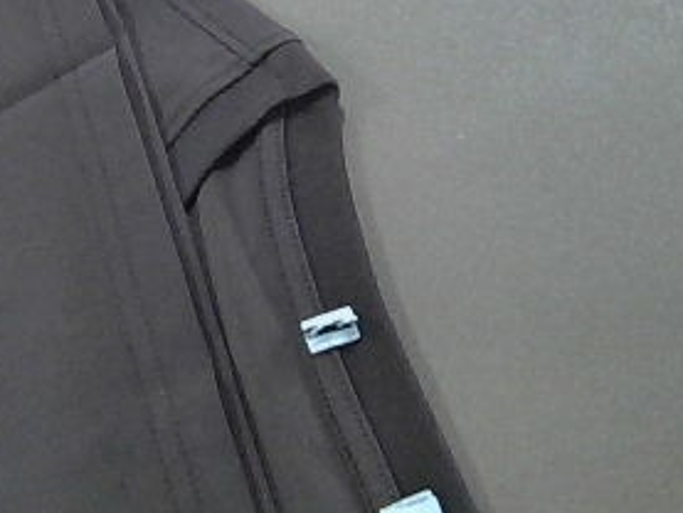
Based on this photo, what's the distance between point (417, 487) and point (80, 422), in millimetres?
91 millimeters
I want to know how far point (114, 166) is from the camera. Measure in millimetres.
315 millimeters
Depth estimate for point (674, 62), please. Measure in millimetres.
279 millimeters
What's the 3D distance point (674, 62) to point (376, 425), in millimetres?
111 millimeters
